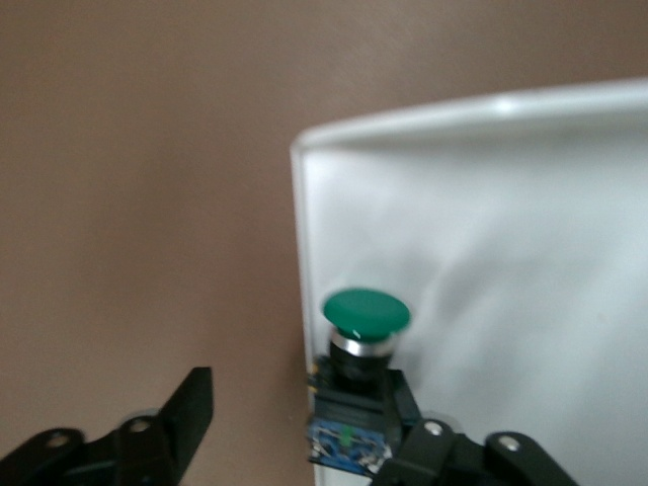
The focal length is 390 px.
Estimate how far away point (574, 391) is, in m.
0.210
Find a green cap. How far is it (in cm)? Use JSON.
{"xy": [366, 314], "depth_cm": 17.0}
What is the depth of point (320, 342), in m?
0.256
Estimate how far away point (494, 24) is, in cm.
22.9
